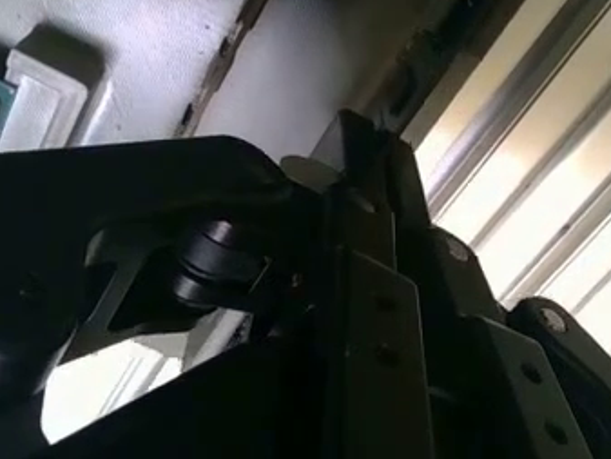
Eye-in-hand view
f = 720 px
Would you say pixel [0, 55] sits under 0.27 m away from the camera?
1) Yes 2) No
1
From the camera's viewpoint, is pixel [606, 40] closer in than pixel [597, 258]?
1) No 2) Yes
2
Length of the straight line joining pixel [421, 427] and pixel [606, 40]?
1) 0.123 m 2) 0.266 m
1
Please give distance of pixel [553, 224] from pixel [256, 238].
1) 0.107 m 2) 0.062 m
1
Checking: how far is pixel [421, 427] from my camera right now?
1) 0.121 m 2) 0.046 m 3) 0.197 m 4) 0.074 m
4
